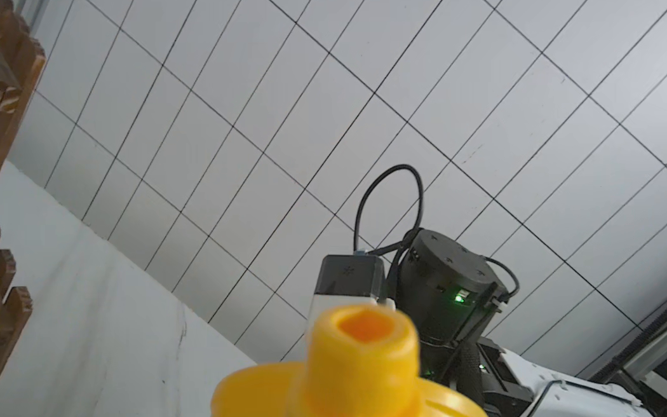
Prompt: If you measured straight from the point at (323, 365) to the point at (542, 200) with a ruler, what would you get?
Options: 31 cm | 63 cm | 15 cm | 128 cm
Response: 63 cm

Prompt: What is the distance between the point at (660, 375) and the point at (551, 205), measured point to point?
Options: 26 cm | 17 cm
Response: 26 cm

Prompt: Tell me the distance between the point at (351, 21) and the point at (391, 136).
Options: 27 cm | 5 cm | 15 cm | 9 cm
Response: 15 cm

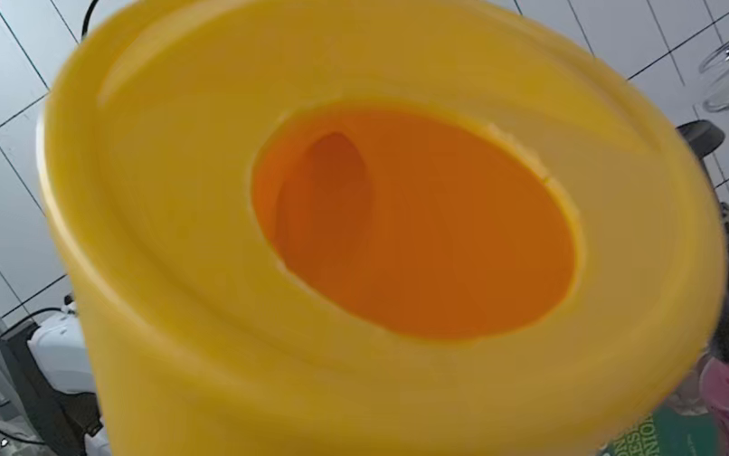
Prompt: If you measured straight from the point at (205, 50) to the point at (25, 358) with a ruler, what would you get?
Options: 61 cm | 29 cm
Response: 61 cm

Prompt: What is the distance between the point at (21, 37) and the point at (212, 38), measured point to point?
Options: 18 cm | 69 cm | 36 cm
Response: 69 cm

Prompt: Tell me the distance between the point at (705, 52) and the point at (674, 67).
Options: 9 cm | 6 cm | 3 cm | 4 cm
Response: 4 cm

